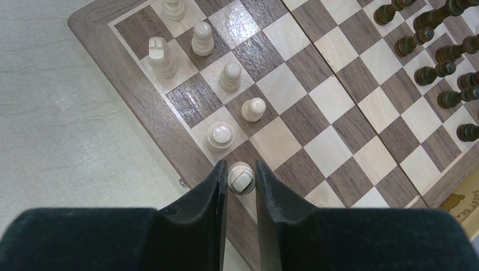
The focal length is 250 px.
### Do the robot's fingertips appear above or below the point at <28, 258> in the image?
Above

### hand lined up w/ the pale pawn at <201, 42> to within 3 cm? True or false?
False

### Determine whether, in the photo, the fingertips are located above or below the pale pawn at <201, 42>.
Below

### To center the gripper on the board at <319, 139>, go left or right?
Right

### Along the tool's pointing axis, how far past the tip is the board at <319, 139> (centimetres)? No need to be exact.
4 cm

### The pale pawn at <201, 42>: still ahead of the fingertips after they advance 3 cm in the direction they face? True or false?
True

